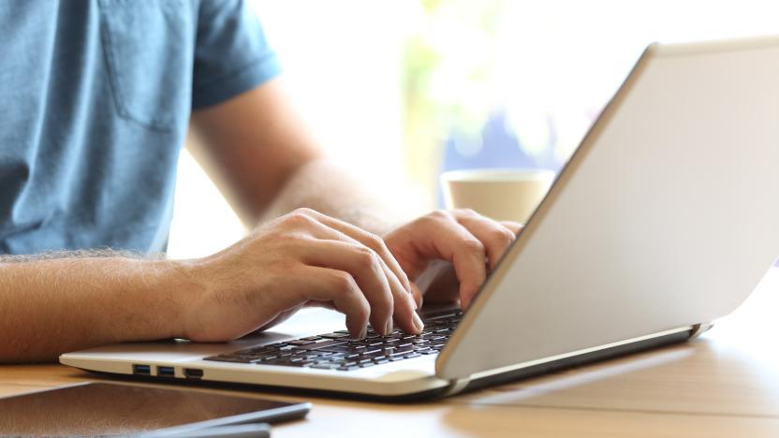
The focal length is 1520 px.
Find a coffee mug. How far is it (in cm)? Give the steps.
Location: (497, 191)
Edge pixels: (444, 191), (548, 190)
Size in pixels = sqrt((548 - 444)**2 + (191 - 190)**2) = 104 px
Physical size ~ 9.0 cm
Distance from the camera = focal length * physical size / size in pixels = 1520 * 9.0 / 104 = 131.5 cm
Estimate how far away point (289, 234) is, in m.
0.966
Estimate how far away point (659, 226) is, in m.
0.847
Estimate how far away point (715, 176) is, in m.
0.850
